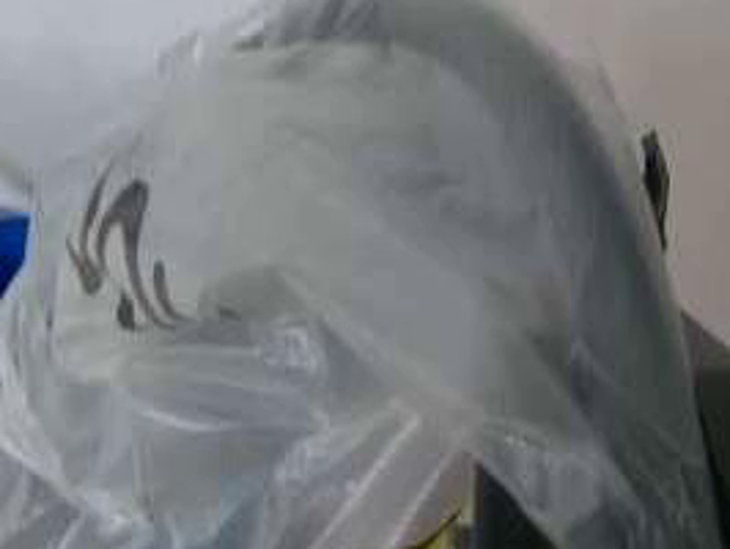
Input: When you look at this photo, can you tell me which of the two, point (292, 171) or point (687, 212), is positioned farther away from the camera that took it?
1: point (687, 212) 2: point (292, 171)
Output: 1
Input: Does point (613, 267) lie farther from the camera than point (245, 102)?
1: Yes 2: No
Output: 2
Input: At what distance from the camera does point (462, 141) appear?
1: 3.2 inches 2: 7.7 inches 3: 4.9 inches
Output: 3
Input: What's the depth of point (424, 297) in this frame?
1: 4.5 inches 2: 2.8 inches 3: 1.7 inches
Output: 1
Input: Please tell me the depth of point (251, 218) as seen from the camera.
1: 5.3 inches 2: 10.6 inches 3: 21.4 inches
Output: 1
